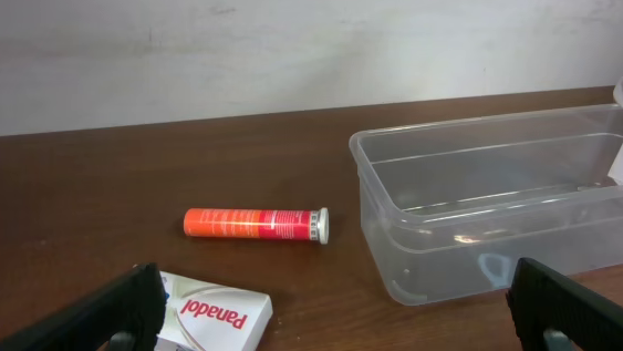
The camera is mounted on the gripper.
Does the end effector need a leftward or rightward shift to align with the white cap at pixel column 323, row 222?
left
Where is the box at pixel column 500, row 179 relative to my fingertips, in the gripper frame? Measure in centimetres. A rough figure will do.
right by 18 centimetres, down by 13 centimetres and forward by 28 centimetres
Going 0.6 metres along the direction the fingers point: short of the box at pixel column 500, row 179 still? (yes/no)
no
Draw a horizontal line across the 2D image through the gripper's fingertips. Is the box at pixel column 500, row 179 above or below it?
above
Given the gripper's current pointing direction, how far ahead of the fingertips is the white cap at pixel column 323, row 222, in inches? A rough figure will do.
8 inches
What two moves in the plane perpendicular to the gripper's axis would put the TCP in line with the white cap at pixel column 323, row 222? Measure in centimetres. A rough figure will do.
left by 2 centimetres and down by 13 centimetres
